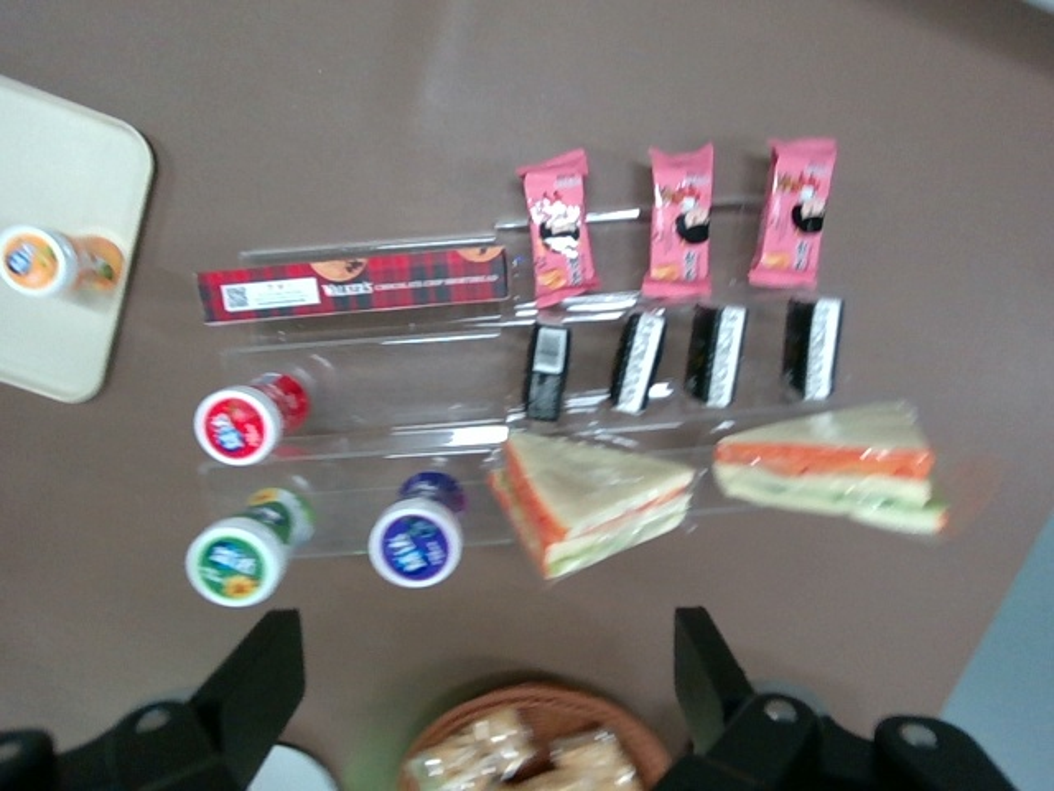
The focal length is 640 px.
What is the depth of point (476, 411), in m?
0.608
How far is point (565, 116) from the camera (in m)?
0.567
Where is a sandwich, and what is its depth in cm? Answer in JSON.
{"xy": [580, 501], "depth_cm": 38.9}
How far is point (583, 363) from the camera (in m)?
0.602
